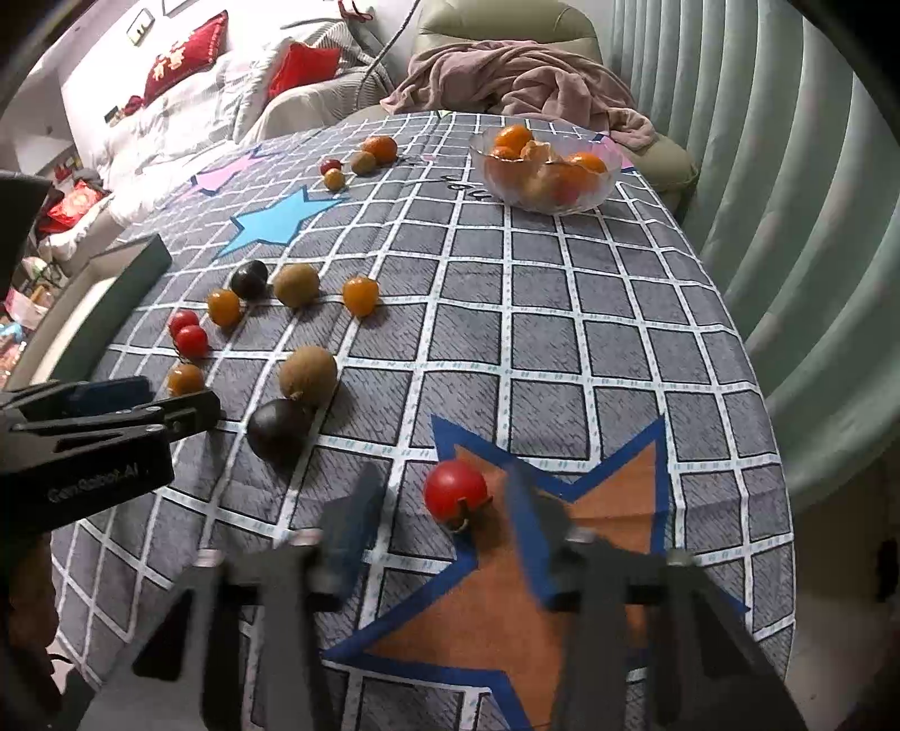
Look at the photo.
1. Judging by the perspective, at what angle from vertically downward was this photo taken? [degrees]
37 degrees
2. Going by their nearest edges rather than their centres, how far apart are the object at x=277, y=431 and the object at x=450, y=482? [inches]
2.0 inches
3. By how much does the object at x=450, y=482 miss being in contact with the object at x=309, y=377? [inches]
2.3 inches
